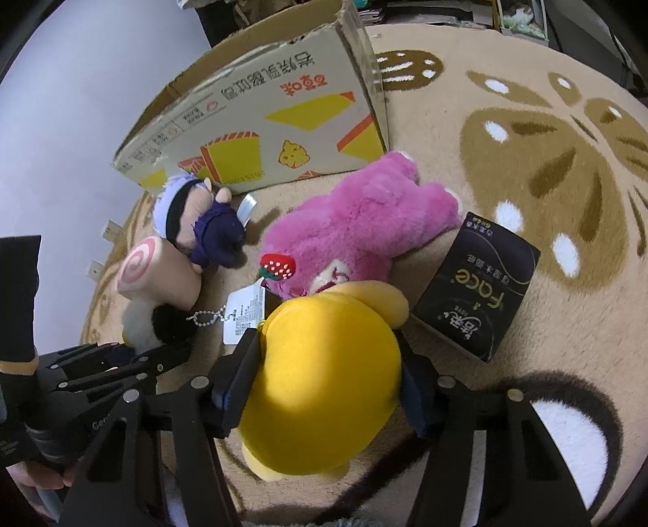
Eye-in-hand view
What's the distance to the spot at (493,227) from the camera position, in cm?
Its depth is about 10.4 cm.
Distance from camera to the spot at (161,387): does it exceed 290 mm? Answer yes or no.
No
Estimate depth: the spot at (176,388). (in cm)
Close to 17.0 cm.
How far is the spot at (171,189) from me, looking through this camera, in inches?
Maybe 7.0 in.
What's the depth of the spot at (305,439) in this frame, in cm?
Roughly 7.7 cm.
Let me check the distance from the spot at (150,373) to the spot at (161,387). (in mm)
Just about 92 mm.
